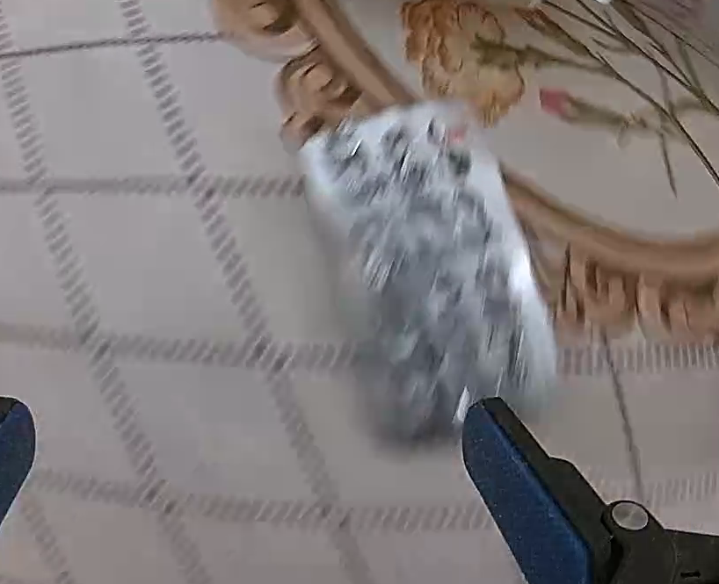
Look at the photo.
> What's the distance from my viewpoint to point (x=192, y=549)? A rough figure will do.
About 0.16 meters from the camera.
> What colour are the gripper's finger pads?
Dark blue
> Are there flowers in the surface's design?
Yes, there are flowers in the design at the top right.
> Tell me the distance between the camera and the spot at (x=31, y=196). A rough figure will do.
I'd estimate 0.16 meters.
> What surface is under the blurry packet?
A patterned, light-coloured covering
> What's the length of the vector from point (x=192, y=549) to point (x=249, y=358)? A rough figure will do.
Just about 0.07 meters.
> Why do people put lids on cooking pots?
A lid keeps heat and steam in, so food cooks faster.
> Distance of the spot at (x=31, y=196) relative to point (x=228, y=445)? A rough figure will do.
0.10 meters or so.
